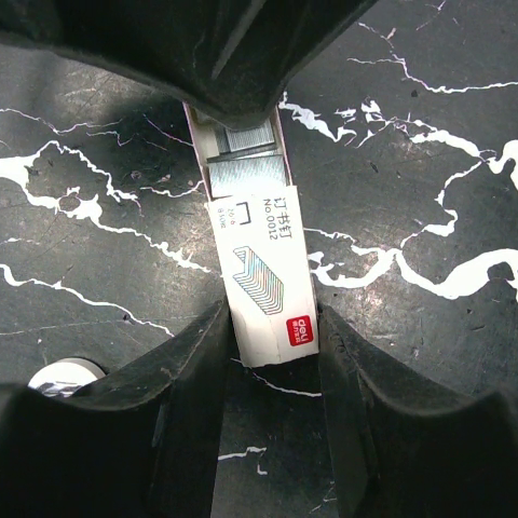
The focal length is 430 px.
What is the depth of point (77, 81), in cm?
14.9
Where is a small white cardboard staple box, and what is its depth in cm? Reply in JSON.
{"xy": [256, 215], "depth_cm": 13.1}
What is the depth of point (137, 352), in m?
0.150
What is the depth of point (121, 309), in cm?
15.0
